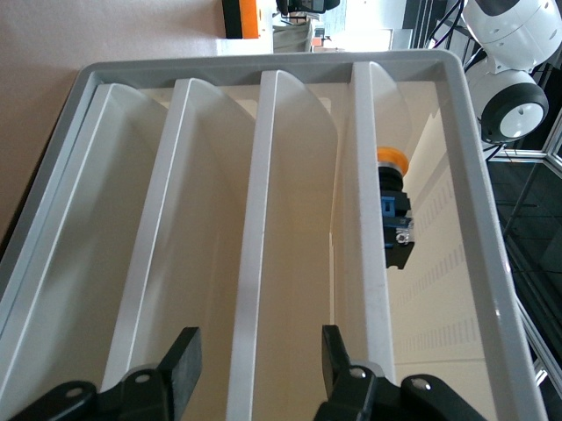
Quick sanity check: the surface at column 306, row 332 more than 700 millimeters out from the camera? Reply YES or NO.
NO
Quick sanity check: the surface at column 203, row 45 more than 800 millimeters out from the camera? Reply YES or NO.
NO
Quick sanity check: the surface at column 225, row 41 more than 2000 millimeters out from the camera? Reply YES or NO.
NO
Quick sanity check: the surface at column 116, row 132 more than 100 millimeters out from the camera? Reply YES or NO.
YES
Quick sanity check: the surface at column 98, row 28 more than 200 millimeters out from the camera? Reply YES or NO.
YES
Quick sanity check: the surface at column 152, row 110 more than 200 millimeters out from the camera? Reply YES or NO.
YES
